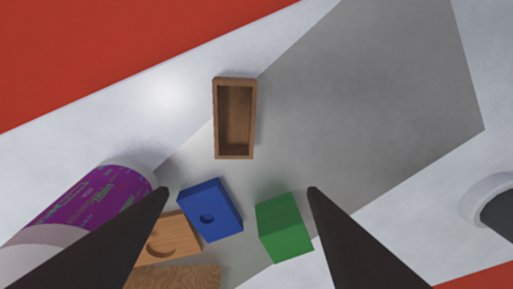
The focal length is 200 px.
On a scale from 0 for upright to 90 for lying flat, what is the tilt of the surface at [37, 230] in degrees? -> 0
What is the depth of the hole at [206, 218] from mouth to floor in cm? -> 0.7
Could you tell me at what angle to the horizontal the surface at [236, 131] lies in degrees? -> 0
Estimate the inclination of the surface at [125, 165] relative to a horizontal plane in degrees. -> 89
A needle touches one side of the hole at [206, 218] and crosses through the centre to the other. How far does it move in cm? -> 1.7
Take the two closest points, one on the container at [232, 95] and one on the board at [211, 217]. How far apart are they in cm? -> 3.8
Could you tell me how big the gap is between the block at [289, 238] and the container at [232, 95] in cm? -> 7.8
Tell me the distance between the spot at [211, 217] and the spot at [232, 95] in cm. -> 14.7
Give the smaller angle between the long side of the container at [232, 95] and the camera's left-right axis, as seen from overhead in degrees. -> 87
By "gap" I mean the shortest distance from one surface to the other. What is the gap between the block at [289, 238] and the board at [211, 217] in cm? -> 2.3
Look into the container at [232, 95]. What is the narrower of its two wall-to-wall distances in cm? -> 2.9
